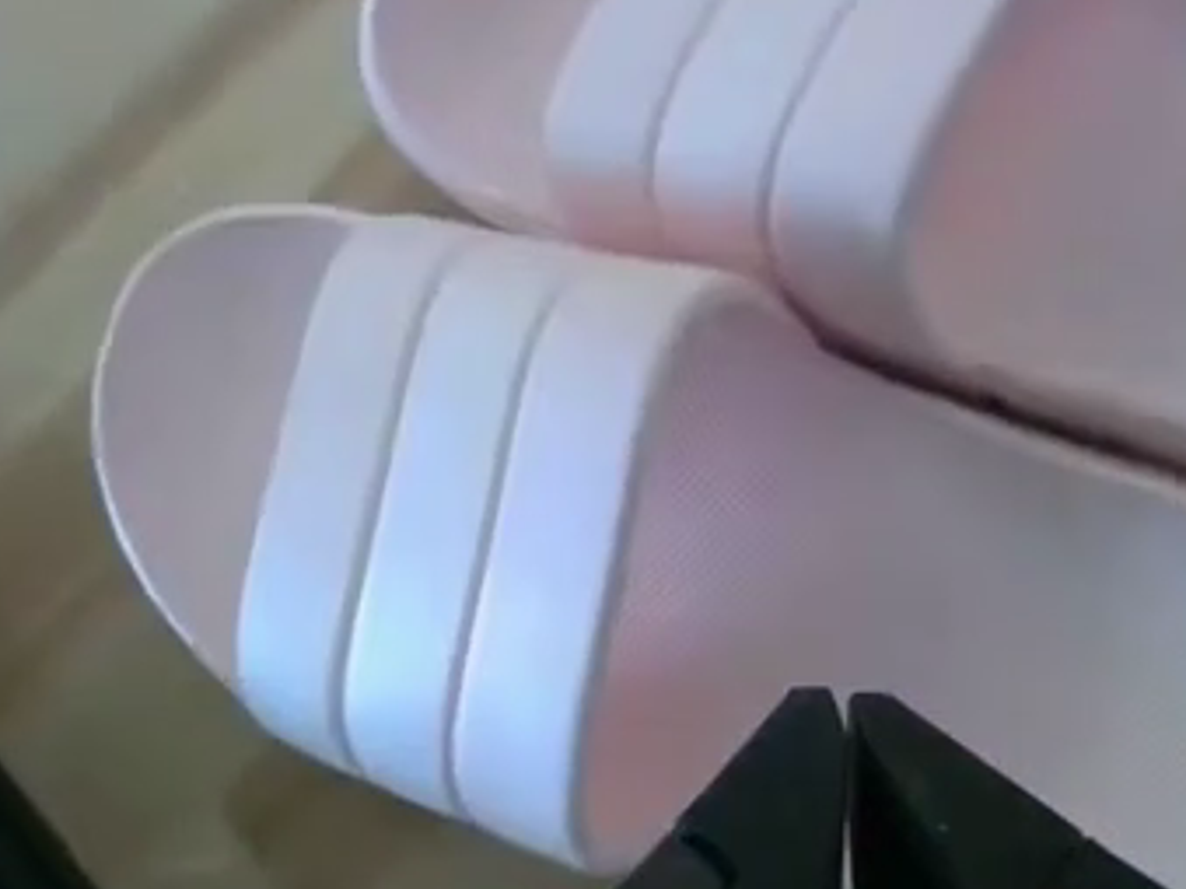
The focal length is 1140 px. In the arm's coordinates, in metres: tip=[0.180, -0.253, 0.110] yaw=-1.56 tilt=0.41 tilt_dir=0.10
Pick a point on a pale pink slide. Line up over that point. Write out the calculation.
Pale pink slide: at (530, 512)
Spot straight below the gripper: (815, 671)
Error right in the image: about -0.044 m
Error up in the image: about 0.027 m
Image right, in the arm's axes = (cos(yaw), sin(yaw)) = (cos(-1.56), sin(-1.56)) = (0.011, -1.000)
Image up, in the arm's axes = (-sin(yaw), cos(yaw)) = (1.000, 0.011)
Move = error right * image right + error up * image up = -0.044 * (0.011, -1.000) + 0.027 * (1.000, 0.011) = (0.027, 0.044) m
Goal = tip + move = (0.180, -0.253) + (0.027, 0.044) = (0.207, -0.209) m
Length of the move = sqrt(0.027^2 + 0.044^2) = 0.052 m
Lined up before the move (within 0.02 m)? 0.052 >= 0.02, so no
